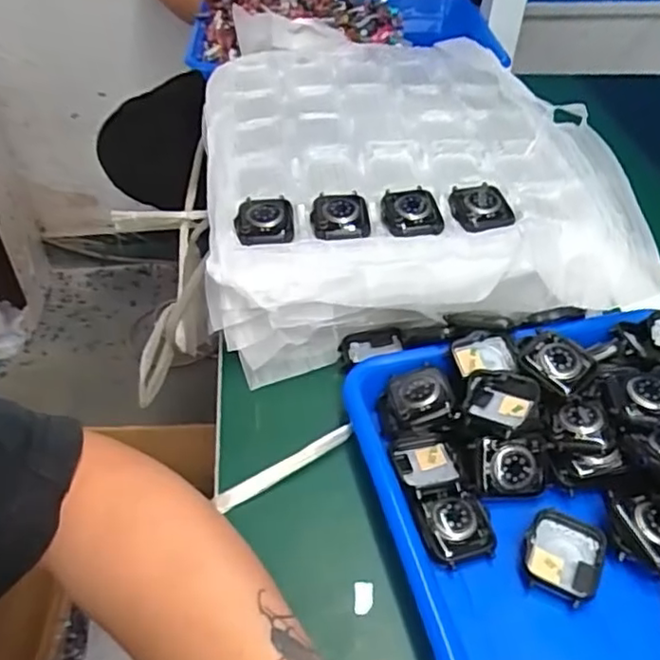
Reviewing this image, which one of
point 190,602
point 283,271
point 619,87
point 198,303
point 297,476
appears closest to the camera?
point 190,602

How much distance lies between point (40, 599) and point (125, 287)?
0.861 meters

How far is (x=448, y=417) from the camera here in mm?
379

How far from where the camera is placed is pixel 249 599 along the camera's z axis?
0.262 m

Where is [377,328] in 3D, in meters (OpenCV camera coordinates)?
(0.034, -0.001, 0.449)

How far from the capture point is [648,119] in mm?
906

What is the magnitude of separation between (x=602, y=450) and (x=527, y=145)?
0.253 m

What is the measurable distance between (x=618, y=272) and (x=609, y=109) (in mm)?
589

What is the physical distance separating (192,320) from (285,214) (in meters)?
0.277

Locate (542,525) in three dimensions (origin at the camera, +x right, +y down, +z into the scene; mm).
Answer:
(115, 106, 345)

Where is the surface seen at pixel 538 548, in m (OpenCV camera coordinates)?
(0.110, 0.115, 0.337)

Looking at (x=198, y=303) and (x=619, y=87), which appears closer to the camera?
(x=198, y=303)

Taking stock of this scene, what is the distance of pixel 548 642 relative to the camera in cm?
31.2

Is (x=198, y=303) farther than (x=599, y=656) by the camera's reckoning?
Yes

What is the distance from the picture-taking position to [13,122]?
1437 mm

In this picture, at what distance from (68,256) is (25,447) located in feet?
4.678

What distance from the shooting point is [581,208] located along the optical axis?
436 mm

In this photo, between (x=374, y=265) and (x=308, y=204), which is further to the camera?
(x=308, y=204)

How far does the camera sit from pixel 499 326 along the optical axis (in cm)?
40.7

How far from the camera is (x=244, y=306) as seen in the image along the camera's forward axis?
1.370ft

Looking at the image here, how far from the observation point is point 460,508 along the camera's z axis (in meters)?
0.350

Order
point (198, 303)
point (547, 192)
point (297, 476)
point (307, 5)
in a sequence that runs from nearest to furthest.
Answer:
point (297, 476)
point (547, 192)
point (198, 303)
point (307, 5)

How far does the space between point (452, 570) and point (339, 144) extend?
0.316 m
